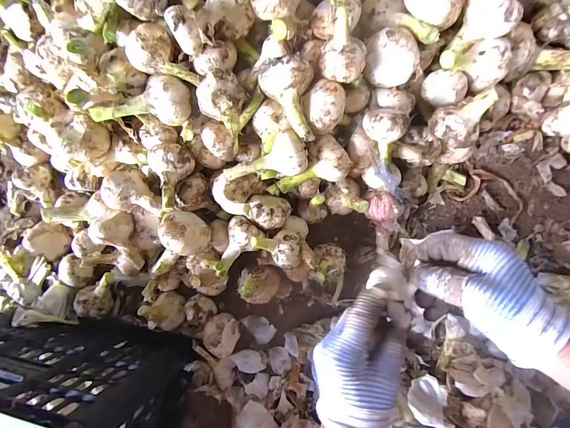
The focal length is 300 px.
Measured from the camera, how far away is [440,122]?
363 mm

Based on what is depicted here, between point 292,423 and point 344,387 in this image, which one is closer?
point 344,387

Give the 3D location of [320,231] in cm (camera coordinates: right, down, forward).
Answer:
(5.5, 2.7, 46.5)

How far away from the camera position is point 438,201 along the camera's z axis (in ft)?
1.408

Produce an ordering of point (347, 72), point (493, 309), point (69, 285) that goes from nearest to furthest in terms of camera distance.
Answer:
point (493, 309) → point (347, 72) → point (69, 285)

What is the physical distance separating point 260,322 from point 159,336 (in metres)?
0.153

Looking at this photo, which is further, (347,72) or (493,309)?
(347,72)

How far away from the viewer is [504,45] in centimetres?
34.7

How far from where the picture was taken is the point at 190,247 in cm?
37.9

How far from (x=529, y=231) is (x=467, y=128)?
0.193 metres

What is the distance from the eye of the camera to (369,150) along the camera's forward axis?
0.375m

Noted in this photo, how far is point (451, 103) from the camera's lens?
377 mm

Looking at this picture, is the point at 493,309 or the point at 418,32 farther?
the point at 418,32

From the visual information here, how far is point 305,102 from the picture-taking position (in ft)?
1.183

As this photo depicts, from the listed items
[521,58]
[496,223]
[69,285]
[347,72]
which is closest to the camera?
[347,72]

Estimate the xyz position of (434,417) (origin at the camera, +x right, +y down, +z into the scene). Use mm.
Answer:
(184, 249, 371)

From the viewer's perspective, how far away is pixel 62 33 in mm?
338

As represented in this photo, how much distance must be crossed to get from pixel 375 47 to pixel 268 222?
0.789 ft

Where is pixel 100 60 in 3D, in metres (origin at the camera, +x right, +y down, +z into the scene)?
(-0.218, -0.181, 0.357)

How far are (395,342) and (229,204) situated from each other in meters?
0.230

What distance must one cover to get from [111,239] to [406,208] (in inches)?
15.56

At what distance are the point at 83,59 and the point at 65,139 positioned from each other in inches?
4.45

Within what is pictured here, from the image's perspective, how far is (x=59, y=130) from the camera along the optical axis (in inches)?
14.91
